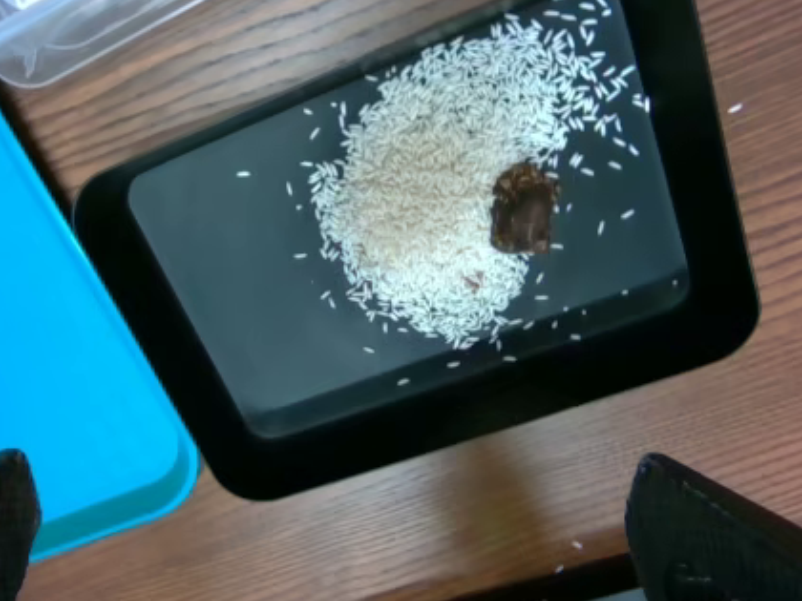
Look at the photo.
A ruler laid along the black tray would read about 282 millimeters.
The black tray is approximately 194 millimeters in width.
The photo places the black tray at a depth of 351 millimeters.
